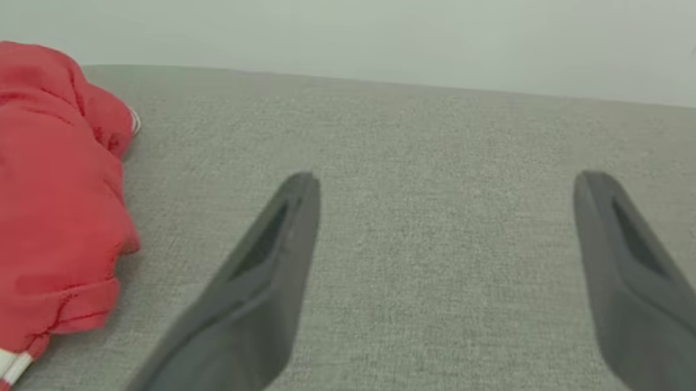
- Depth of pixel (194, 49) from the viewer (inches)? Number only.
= 25.5
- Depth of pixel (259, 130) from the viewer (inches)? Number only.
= 15.2
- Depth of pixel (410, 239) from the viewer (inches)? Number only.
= 11.4
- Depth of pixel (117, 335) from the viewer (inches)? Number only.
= 9.9
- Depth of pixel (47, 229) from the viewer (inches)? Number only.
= 9.8
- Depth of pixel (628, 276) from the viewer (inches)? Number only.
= 3.1
